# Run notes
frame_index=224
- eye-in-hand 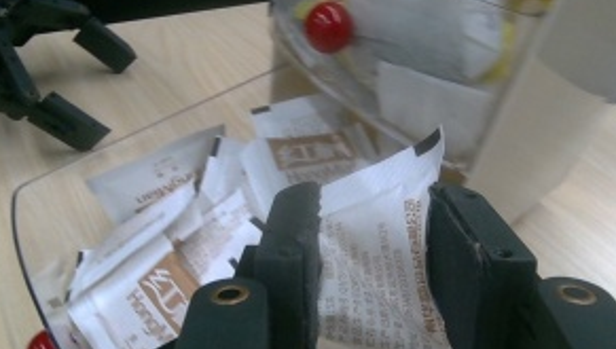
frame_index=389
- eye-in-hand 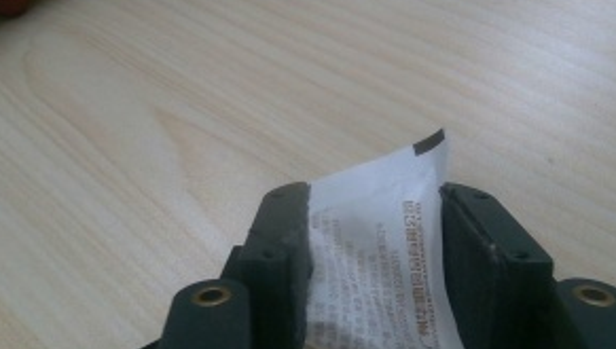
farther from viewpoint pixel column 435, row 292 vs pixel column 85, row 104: Pixel column 85, row 104
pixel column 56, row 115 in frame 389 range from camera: 16.1 centimeters
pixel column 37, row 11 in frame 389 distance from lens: 19.5 centimeters
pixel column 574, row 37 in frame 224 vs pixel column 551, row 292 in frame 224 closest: Pixel column 551, row 292 in frame 224
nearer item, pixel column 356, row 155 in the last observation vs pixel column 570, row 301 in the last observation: Pixel column 570, row 301 in the last observation
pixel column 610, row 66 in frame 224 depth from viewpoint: 20.2 centimeters
